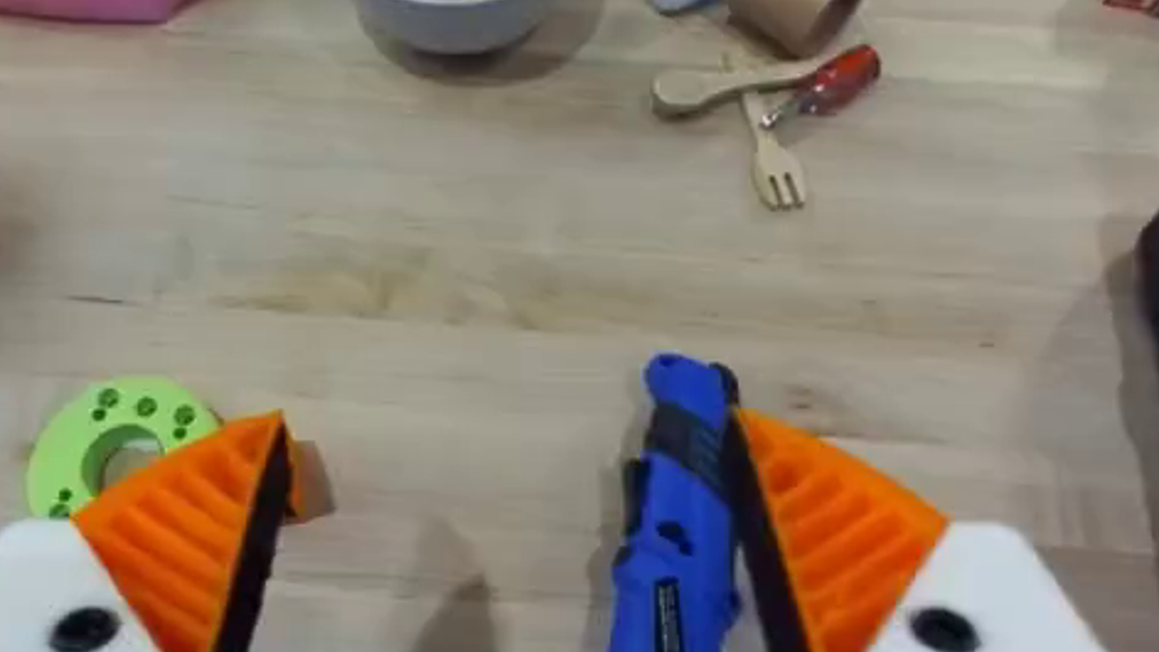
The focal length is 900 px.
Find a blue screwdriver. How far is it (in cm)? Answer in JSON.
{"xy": [675, 596], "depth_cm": 36.3}
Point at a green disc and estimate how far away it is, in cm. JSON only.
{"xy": [129, 409], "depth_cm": 41.8}
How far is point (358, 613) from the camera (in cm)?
40.2
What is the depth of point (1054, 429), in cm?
43.4
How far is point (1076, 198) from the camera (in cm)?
48.6
